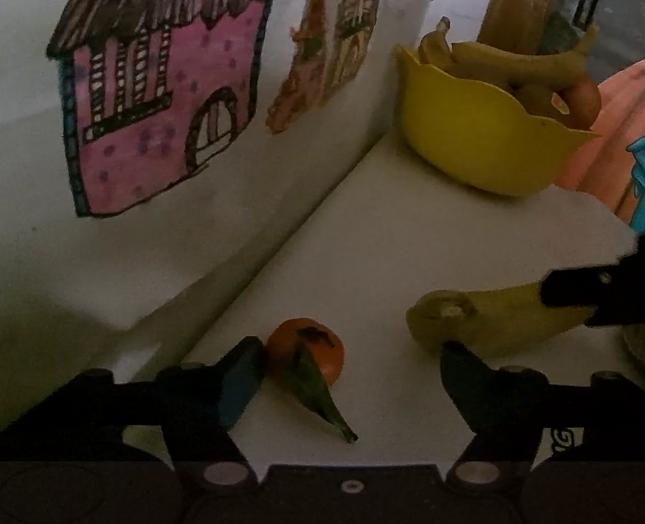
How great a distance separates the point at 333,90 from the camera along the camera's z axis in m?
0.211

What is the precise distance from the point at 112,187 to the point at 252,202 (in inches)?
2.98

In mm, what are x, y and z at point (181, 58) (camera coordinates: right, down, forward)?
(-36, -50, 94)

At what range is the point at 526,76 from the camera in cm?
33.0

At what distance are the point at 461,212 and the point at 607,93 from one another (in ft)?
1.690

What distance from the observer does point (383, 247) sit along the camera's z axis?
10.55 inches

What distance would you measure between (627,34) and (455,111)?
51.3cm

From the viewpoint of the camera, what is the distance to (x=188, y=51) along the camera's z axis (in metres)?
0.095

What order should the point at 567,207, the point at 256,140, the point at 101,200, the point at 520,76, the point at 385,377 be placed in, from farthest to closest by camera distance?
the point at 567,207 > the point at 520,76 > the point at 385,377 > the point at 256,140 > the point at 101,200

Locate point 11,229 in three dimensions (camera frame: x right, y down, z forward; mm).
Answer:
(-59, -5, 66)

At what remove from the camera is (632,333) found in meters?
0.239

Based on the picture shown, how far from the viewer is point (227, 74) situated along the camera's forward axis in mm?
114

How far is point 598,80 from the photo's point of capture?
1.899 feet

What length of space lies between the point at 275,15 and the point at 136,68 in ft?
0.191

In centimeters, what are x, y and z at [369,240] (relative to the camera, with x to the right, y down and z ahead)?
(3.0, -1.3, 27.0)

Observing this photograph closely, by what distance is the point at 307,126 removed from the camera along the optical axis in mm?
194

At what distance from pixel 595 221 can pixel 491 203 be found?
168mm

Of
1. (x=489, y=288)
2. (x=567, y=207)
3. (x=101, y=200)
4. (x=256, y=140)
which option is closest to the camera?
(x=101, y=200)

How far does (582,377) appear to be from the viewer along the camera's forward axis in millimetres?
209

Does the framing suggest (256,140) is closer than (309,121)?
Yes

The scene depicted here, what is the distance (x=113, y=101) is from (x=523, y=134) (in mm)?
318

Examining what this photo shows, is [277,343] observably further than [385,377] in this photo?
No

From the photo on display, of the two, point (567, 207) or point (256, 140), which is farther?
point (567, 207)
